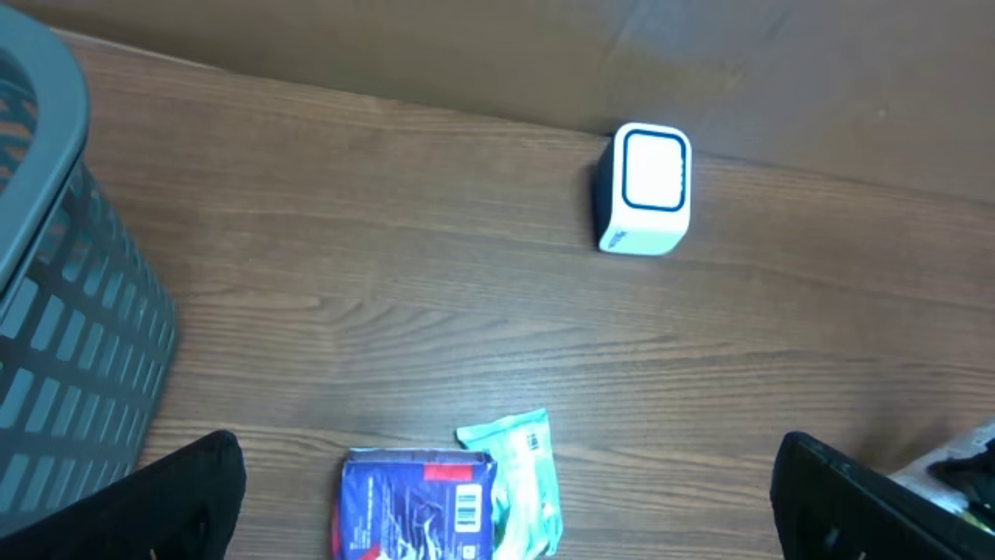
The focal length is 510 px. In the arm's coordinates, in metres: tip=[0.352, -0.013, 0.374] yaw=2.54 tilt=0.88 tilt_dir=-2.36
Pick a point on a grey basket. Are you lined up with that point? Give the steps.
Grey basket: at (87, 310)
Spot straight below the gripper: (403, 488)
Error right in the image ≈ -0.192 m
Error up in the image ≈ 0.089 m
Image right, in the arm's axes = (cos(yaw), sin(yaw)) = (cos(2.54), sin(2.54)) = (-0.824, 0.566)
Image up, in the arm's axes = (-sin(yaw), cos(yaw)) = (-0.566, -0.824)
Move = error right · image right + error up · image up = -0.192 · (-0.824, 0.566) + 0.089 · (-0.566, -0.824) = (0.108, -0.182) m
Target = tip + move = (0.352, -0.013) + (0.108, -0.182) = (0.460, -0.195) m
Length of the move = √(0.108² + (-0.182)²) = 0.212 m
Lined up (within 0.02 m)? 0.212 ≥ 0.02, so no
